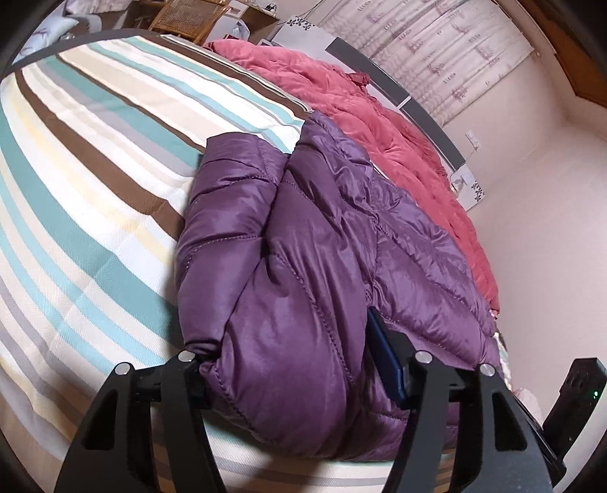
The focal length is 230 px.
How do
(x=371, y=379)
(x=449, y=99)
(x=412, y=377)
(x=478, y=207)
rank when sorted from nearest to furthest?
(x=412, y=377) < (x=371, y=379) < (x=449, y=99) < (x=478, y=207)

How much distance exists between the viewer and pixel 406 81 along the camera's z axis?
1.579 meters

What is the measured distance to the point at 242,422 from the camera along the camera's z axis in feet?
0.221

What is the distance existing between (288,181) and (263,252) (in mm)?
55

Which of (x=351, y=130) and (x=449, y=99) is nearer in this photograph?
(x=351, y=130)

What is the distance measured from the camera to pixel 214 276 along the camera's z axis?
3.32 inches

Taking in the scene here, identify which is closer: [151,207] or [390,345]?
[390,345]

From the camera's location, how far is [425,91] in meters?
1.580

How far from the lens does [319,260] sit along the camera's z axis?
0.102 m

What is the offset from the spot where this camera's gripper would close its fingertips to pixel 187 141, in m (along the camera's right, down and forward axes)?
(-0.090, -0.124, 0.022)

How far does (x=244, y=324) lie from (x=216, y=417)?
48 mm

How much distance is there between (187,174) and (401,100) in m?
2.324

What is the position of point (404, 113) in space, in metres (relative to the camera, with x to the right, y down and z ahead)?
(0.977, -1.338, 1.756)

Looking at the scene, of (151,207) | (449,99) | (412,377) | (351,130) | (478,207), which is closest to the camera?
(412,377)

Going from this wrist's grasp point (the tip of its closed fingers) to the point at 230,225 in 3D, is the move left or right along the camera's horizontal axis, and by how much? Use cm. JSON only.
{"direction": "left", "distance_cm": 3.1}

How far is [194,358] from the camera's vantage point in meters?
0.072

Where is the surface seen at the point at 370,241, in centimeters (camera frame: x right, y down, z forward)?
(4.3, -0.9, 14.3)

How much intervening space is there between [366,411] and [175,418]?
0.259ft

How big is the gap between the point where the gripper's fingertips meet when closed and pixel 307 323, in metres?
0.045

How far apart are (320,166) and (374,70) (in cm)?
227.5

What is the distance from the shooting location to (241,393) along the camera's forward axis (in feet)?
0.218

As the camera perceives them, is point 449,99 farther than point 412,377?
Yes

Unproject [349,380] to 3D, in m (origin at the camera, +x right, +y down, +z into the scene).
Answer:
(0.021, 0.054, 0.088)

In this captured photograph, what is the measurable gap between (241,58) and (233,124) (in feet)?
1.431

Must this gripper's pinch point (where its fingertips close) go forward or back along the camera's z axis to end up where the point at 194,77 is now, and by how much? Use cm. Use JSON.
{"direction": "forward", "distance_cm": 8.5}

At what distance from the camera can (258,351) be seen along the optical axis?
0.242ft

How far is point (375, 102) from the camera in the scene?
146.4 centimetres
